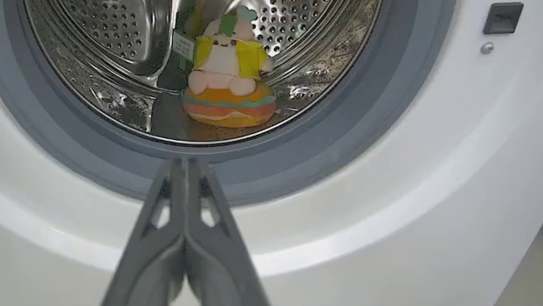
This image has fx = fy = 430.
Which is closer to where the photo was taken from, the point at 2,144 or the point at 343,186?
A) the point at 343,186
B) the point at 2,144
B) the point at 2,144
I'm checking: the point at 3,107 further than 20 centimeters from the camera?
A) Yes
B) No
A) Yes
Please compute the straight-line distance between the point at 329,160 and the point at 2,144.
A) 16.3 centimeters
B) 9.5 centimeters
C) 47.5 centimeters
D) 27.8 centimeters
D) 27.8 centimeters
